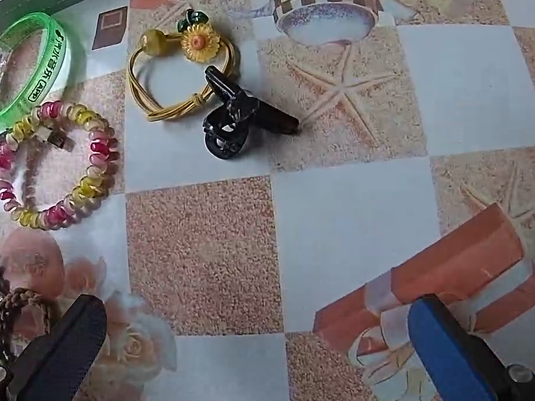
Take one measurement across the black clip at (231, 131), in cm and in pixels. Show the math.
True size ≈ 2.9 cm
Edges: (216, 156), (254, 96)
Apparent size = √((254 − 216)² + (156 − 96)²) = 71 px
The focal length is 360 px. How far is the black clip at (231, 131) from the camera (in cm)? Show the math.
Distance = focal length × true size ÷ apparent size = 360 × 2.9 ÷ 71 = 14.7 cm
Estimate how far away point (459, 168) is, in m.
0.131
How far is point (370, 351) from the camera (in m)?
0.129
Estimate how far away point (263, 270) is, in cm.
14.0
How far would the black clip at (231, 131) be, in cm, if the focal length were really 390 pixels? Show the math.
Distance = focal length × true size ÷ apparent size = 390 × 2.9 ÷ 71 = 15.9 cm
